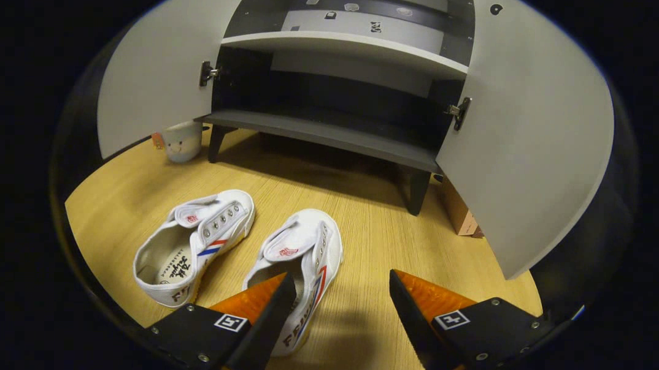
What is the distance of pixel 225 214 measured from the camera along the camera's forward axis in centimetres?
21.6

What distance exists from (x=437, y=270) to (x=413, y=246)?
0.065 meters

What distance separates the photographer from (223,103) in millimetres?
377

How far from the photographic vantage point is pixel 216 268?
202 millimetres

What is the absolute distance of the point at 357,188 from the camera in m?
0.423

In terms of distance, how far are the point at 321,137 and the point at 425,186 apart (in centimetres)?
22.2

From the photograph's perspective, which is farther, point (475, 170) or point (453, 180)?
point (453, 180)

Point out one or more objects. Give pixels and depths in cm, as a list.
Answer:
- shoe cabinet (339,123): 40.1 cm

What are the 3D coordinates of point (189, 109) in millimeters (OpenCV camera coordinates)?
(-263, -157, 268)

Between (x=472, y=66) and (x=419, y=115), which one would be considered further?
(x=419, y=115)

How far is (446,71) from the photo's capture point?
0.835 feet

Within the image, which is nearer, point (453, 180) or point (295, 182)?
point (453, 180)

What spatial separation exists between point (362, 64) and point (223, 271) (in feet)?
2.038

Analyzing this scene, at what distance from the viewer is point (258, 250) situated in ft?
0.802

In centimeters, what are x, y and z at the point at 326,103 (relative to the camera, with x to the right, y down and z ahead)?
(-1.3, -27.7, 53.9)

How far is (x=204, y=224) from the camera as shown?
180 millimetres

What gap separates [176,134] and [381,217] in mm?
477

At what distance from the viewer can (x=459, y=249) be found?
0.984ft
